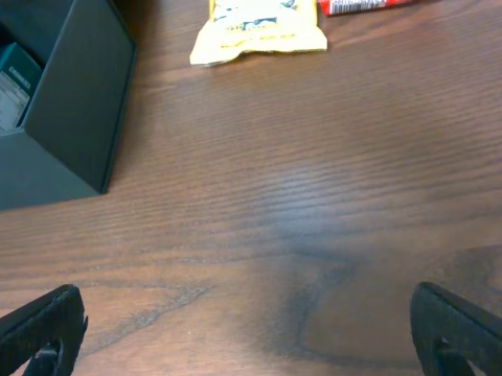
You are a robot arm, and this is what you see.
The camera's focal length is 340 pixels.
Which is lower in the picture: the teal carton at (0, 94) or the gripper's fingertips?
the gripper's fingertips

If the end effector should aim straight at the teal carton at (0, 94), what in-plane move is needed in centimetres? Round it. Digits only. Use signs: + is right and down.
[-22, -2]

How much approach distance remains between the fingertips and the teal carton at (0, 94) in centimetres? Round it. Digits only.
24

